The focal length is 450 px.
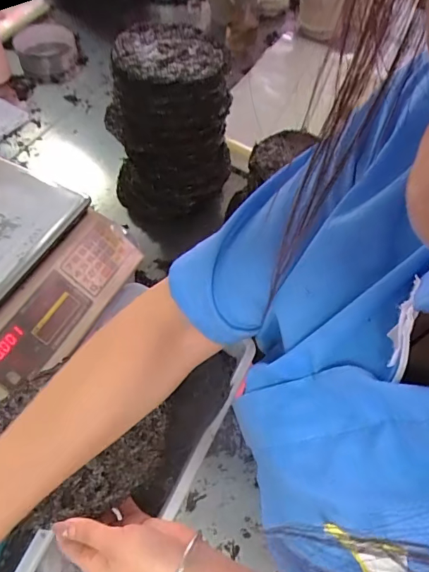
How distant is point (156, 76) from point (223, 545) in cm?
80.6

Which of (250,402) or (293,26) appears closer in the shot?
(250,402)

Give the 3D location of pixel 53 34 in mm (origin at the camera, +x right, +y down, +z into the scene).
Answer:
(-464, -721, 1291)

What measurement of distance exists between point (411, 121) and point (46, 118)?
1.14 metres

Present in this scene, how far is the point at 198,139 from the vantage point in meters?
0.91

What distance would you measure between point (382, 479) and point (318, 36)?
180.7cm

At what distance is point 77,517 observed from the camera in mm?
420

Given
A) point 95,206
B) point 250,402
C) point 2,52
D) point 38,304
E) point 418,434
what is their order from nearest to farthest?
point 418,434 → point 250,402 → point 38,304 → point 95,206 → point 2,52

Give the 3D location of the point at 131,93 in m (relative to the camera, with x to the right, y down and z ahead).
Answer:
(-0.152, -0.352, 0.821)

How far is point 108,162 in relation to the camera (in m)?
1.26

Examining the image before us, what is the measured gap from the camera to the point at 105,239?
0.77 metres

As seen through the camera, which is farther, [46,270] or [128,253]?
[128,253]

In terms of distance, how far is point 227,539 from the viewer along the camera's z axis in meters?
0.75

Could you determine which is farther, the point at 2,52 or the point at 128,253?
the point at 2,52

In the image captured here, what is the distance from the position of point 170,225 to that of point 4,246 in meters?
0.44

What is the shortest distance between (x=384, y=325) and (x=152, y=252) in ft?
2.72

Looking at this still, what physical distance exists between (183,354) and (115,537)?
0.572ft

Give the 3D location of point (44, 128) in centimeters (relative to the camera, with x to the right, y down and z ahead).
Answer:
(-45.8, -42.4, 121.1)

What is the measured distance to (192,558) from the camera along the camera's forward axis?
38.1 centimetres

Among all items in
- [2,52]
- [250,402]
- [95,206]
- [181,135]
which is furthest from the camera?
[2,52]

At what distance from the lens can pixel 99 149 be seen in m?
1.22

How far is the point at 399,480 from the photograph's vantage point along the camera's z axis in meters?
0.23

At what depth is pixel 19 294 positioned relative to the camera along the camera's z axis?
66.9cm
